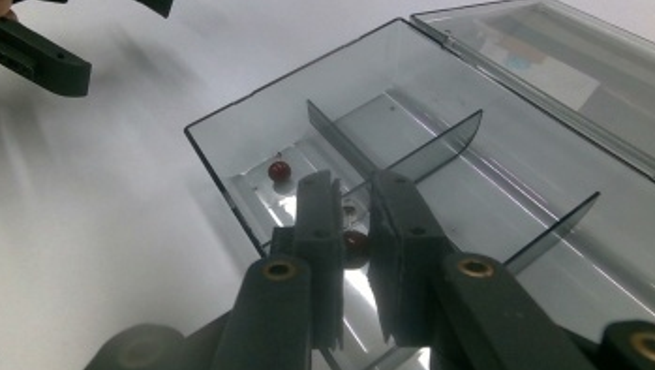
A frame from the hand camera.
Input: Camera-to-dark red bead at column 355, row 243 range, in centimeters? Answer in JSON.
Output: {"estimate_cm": 9.6}
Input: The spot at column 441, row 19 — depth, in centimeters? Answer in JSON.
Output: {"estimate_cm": 27.2}
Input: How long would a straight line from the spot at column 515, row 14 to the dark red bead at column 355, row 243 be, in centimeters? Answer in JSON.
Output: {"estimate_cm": 24.1}
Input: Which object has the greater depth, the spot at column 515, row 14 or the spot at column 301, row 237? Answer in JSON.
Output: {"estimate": "spot at column 515, row 14"}
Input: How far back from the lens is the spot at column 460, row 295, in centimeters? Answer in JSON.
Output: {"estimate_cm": 6.3}
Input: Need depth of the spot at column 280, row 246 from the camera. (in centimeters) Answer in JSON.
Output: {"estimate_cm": 8.2}
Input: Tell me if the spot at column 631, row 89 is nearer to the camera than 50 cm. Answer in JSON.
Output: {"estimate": true}
